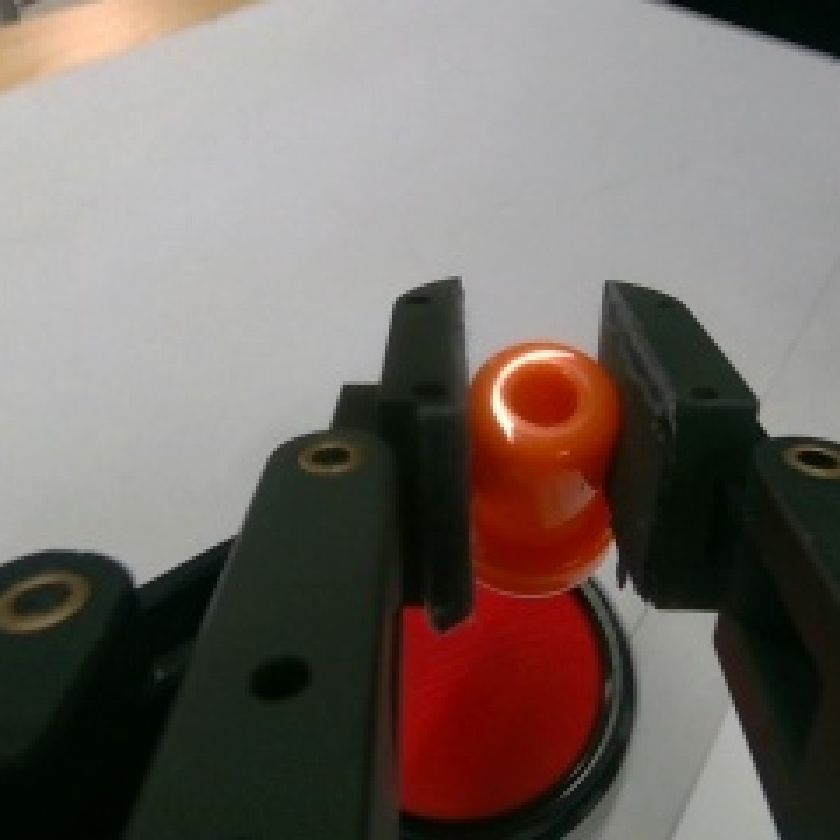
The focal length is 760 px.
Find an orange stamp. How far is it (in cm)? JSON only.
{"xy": [540, 460], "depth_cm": 9.3}
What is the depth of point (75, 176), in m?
0.257
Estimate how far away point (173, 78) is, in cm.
31.8
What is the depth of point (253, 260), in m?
0.234
